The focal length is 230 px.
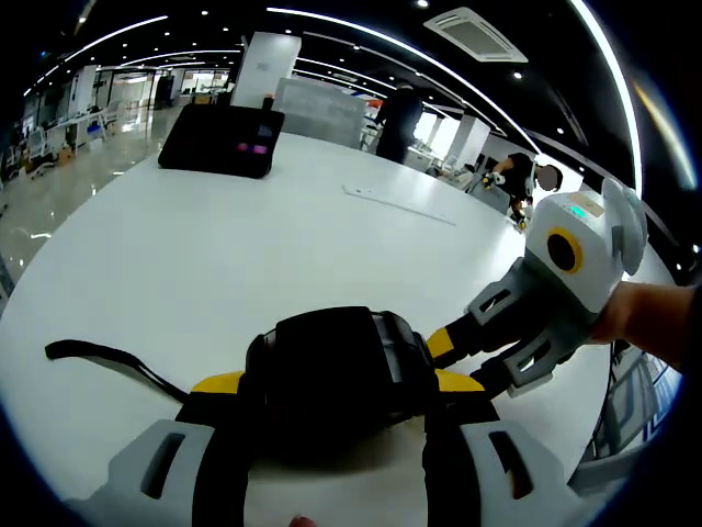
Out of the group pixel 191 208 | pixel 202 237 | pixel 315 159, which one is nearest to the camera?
pixel 202 237

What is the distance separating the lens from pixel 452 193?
3.184 feet

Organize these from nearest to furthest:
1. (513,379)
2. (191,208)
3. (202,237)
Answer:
1. (513,379)
2. (202,237)
3. (191,208)

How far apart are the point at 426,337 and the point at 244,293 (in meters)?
0.179

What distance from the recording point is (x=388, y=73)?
13.811ft

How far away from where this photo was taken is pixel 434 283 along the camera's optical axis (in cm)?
29.9

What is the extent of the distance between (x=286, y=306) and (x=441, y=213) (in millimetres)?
550

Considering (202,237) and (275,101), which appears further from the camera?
(275,101)

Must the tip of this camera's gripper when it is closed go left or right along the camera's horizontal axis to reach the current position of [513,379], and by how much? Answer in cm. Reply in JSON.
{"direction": "right", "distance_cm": 10.3}

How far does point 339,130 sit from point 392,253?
95.9 cm

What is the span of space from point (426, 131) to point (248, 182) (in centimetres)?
685.3

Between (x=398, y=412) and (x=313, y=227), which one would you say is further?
(x=313, y=227)

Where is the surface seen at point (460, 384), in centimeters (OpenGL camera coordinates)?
(5.1, -5.2, -8.5)

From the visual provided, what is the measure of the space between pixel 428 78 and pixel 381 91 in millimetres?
1736

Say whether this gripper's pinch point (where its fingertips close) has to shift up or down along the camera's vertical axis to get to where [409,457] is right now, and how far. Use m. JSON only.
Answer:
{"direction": "down", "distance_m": 0.075}

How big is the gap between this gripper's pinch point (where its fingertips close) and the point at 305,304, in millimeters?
102

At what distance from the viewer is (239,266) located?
21.5 cm

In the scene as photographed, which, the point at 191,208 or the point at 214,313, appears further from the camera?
the point at 191,208

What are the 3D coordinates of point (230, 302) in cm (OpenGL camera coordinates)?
(-9.7, -2.9, -18.0)

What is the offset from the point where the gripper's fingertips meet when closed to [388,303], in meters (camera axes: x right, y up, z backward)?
(0.043, 0.021, -0.126)

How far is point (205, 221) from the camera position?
25.1 centimetres

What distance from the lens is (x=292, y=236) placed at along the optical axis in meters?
0.281

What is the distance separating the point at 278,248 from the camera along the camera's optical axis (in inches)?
10.00

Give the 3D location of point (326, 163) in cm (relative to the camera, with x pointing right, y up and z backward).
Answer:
(-5.2, 29.5, -61.0)

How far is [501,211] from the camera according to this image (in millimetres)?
1348

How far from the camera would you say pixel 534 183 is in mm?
1193

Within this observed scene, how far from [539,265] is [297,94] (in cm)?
114.9
